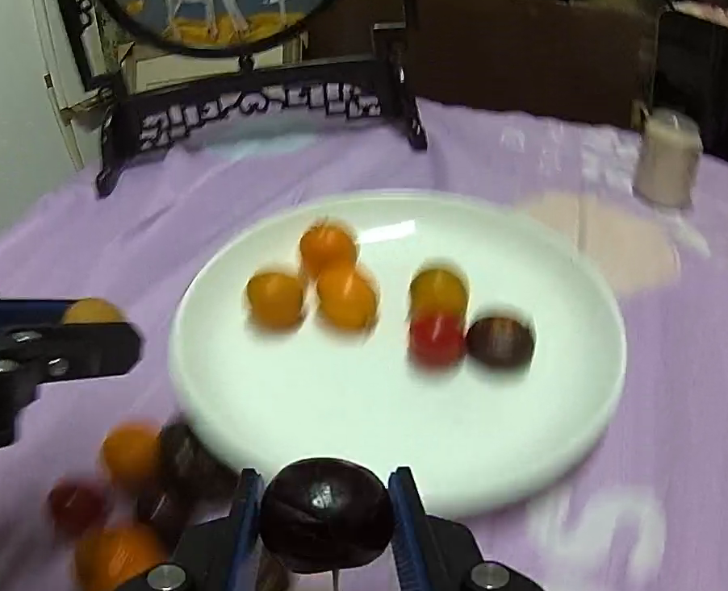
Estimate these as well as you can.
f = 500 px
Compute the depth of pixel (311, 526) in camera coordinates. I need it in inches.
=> 4.0 inches
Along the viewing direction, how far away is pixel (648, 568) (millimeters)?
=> 172 millimeters
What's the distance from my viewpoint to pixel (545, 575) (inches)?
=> 7.1 inches
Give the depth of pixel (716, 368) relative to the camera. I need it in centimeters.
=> 26.0 centimeters
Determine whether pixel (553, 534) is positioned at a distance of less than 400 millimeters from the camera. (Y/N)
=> Y
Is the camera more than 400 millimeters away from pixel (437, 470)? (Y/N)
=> N
